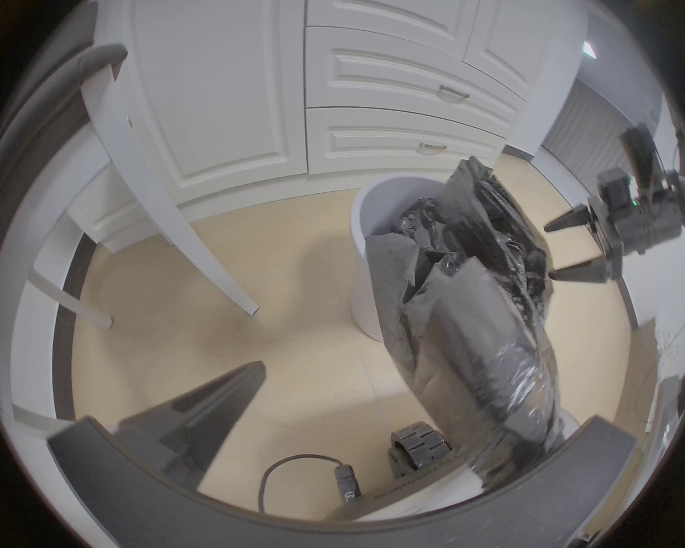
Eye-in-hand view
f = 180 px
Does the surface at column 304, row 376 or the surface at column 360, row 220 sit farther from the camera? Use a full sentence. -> Out of the surface at column 304, row 376 and the surface at column 360, row 220, the one further from the camera is the surface at column 304, row 376.
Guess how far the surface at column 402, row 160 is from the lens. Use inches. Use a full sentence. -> The z-distance from the camera to the surface at column 402, row 160 is 20.3 in.
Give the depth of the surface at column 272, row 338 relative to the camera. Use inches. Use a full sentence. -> The picture puts the surface at column 272, row 338 at a depth of 13.6 in.
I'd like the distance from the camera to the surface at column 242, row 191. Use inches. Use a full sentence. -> The surface at column 242, row 191 appears at a camera distance of 18.2 in.
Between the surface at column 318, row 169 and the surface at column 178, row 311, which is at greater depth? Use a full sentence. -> From the camera's viewpoint, the farther of the surface at column 318, row 169 and the surface at column 178, row 311 is the surface at column 318, row 169.
